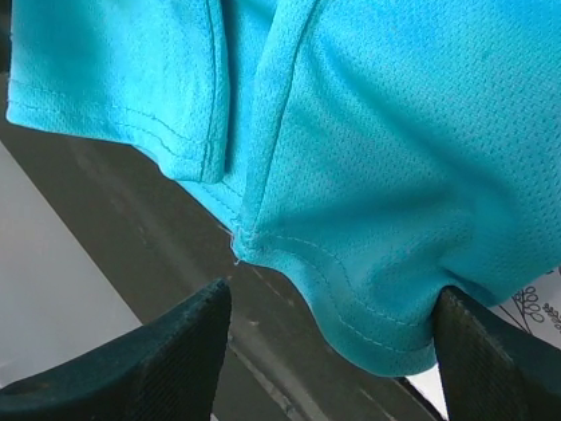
Q1. the teal cloth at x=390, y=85 less than 10cm from the end effector fingertips
A1. yes

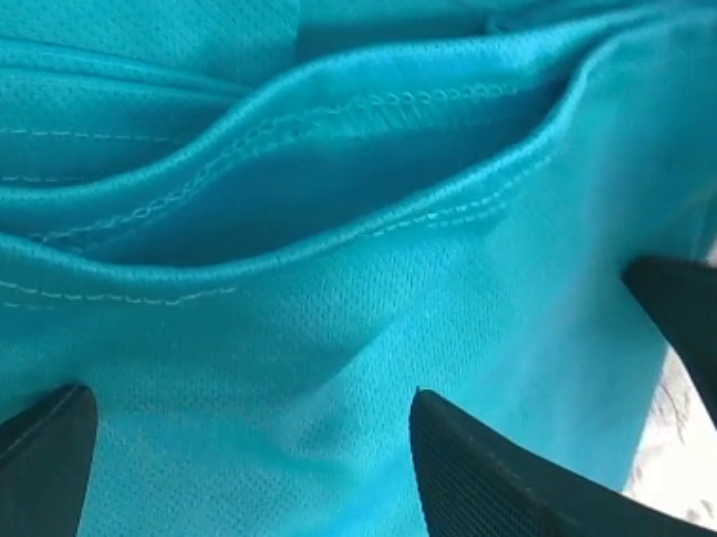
Q2. the teal cloth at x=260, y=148 less than 4cm from the end effector fingertips
A2. no

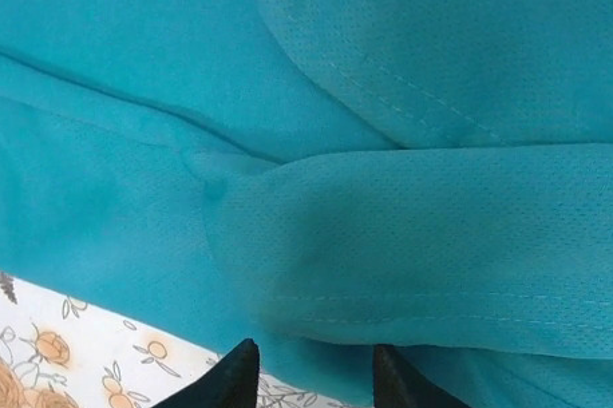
Q3. the teal cloth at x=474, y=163 less than 13cm from the end effector fingertips
A3. yes

